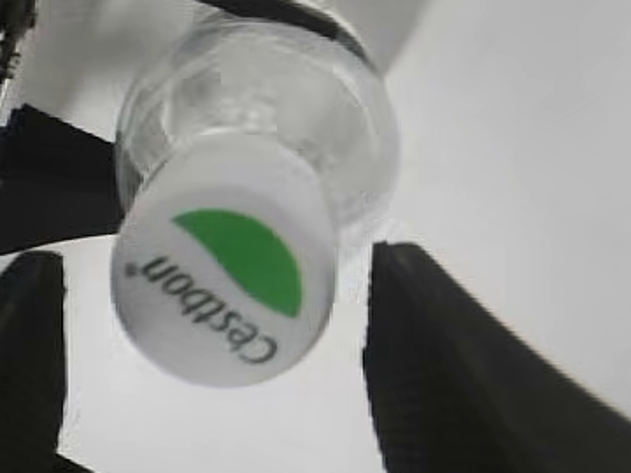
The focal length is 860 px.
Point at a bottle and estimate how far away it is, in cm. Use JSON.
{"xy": [258, 144], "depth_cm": 11.7}
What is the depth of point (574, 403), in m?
0.080
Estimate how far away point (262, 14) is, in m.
0.198
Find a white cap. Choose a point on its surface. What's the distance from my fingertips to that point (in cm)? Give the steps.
Where the fingertips would meet: at (216, 311), depth: about 12.1 cm
White cap: at (226, 246), depth: about 10.8 cm
Forward = object depth - fingertip depth = 10.8 - 12.1 = -1.3 cm
Right of the fingertips: about 0.1 cm
Down from the fingertips: about -1.1 cm
Total distance = sqrt(forward^2 + right^2 + down^2) = sqrt((-1.3)^2 + 0.1^2 + (-1.1)^2) = 1.7 cm
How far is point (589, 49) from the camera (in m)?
0.265
